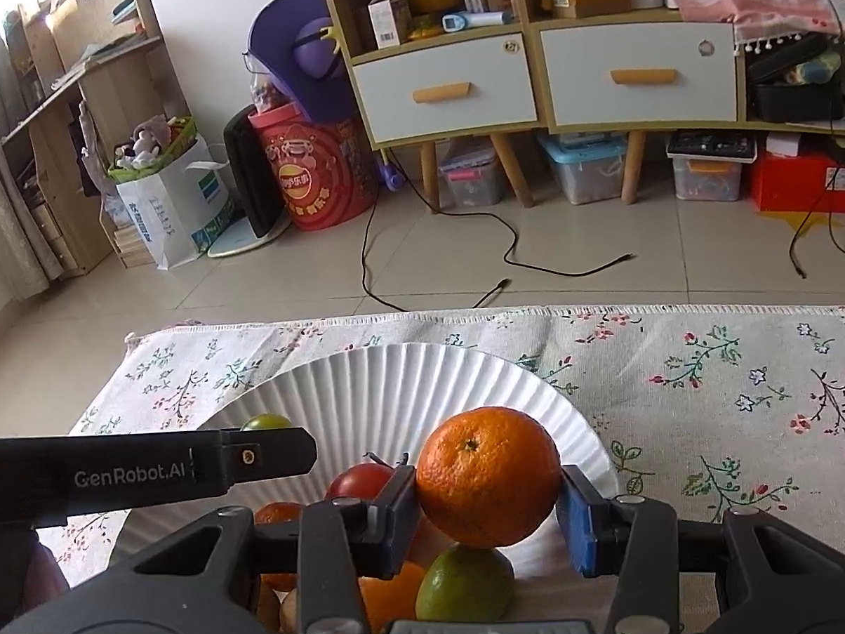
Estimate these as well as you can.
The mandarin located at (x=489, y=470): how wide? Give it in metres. Probably around 0.037 metres.
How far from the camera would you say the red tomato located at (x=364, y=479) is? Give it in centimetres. 18.0 centimetres from the camera.
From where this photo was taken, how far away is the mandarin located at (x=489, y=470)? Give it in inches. Close to 4.9 inches.
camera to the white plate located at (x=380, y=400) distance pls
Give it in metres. Roughly 0.231 metres.
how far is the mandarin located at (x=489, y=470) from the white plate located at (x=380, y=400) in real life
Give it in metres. Looks like 0.116 metres.
